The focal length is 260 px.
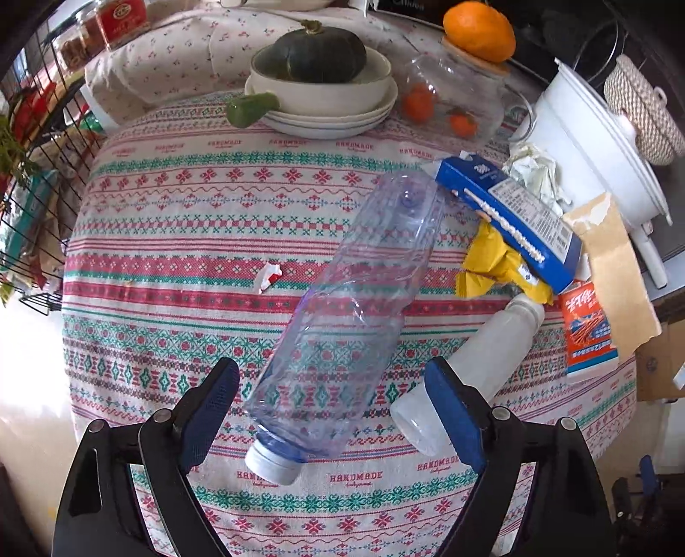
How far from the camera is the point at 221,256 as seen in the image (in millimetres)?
191

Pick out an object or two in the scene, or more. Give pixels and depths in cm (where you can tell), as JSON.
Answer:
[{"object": "frosted white bottle", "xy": [466, 369], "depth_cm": 15.3}, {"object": "white cap", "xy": [271, 463], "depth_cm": 12.1}, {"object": "patterned tablecloth", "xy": [171, 240], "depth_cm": 18.8}, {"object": "clear crushed plastic bottle", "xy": [343, 309]}]

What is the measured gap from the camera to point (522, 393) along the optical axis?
0.622 feet

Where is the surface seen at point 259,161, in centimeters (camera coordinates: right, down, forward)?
(-7.2, -12.1, 22.1)

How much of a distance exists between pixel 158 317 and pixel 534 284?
11.95 inches

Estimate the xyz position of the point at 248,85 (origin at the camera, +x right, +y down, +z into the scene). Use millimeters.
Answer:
(-88, -205, 196)

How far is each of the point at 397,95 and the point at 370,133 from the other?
54 millimetres

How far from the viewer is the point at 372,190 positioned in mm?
225

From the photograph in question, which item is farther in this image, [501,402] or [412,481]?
[501,402]

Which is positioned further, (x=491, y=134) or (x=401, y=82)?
(x=491, y=134)

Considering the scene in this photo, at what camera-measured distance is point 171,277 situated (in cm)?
18.0

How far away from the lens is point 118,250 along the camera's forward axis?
17.7 cm

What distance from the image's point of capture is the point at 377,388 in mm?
179

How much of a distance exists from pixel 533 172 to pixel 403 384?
0.787ft

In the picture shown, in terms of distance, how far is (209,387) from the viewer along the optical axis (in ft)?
0.277

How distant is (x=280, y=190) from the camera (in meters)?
0.215

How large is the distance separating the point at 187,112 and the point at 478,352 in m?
0.394

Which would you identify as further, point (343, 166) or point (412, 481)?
point (343, 166)
